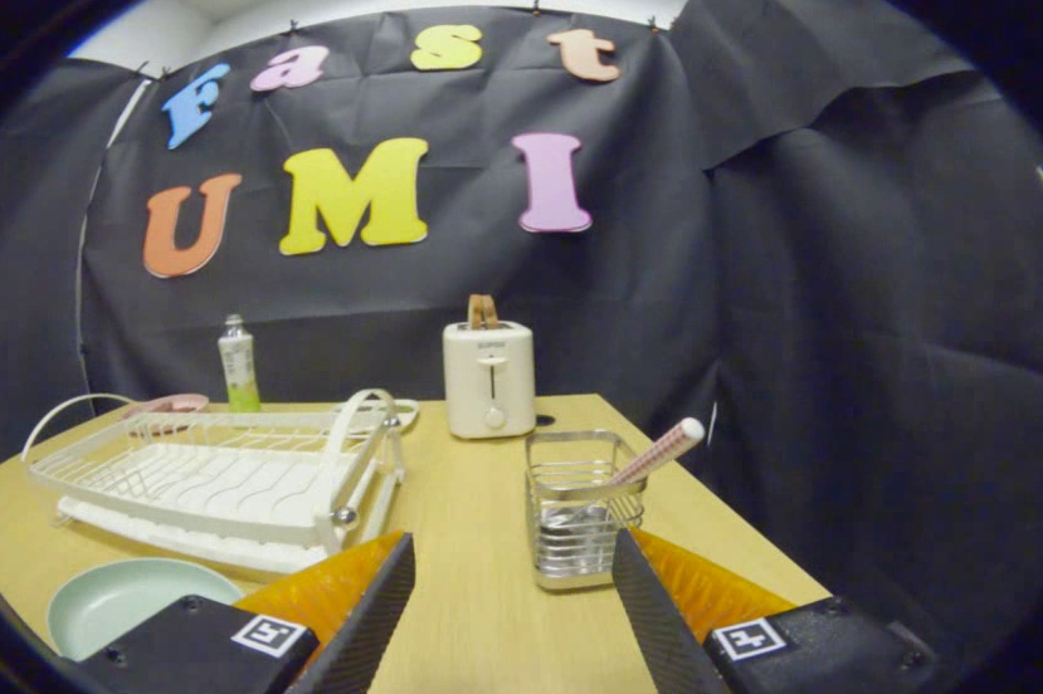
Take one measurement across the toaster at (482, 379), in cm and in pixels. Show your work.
Actual span: about 12.1 cm
Edge pixels: (444, 382), (533, 377)
Span in pixels = sqrt((533 - 444)^2 + (382 - 377)^2) = 89 px
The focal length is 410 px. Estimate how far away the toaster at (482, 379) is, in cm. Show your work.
Depth = focal length * actual span / span in pixels = 410 * 12.1 / 89 = 55.7 cm
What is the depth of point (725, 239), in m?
0.838
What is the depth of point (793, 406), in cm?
64.3
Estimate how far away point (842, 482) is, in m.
0.489
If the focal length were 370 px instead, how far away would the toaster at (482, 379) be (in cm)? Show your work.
Depth = focal length * actual span / span in pixels = 370 * 12.1 / 89 = 50.3 cm
